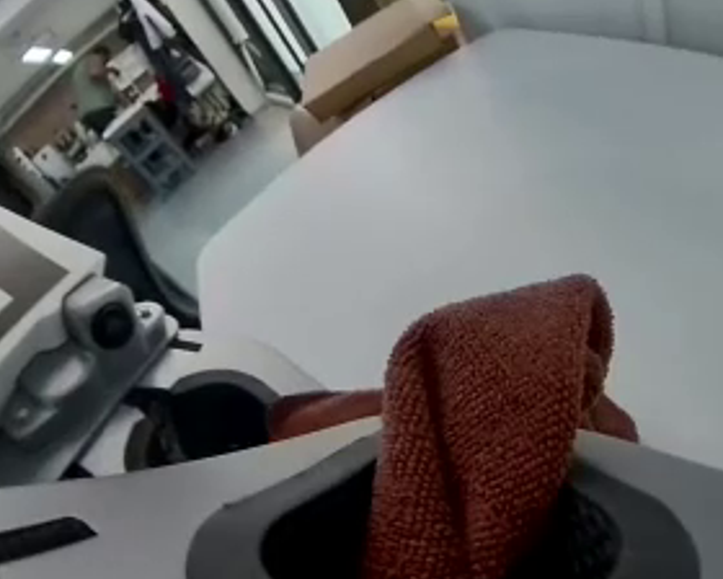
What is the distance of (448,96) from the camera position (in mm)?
461

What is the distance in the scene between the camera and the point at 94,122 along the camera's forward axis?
3294mm

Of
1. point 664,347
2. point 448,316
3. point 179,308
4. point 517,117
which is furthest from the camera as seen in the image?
point 179,308

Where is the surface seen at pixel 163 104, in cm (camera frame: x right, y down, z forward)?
(-197.1, -169.0, 343.8)

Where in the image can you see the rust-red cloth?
(491,357)

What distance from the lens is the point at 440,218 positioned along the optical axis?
13.25 inches

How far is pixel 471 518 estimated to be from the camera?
0.213ft

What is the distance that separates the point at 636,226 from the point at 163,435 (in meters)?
0.299

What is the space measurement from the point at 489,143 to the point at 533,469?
36.3 cm

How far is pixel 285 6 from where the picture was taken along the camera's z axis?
1.770m

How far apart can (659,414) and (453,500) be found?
167 mm

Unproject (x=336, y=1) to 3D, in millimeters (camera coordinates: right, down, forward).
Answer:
(-140, -1082, 1265)

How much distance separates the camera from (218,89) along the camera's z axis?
3452mm

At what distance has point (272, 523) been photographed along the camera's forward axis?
2.53 inches

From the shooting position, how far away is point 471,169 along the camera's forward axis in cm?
35.2

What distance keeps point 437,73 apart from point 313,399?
0.534 metres

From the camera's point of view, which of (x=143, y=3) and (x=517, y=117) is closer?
(x=517, y=117)
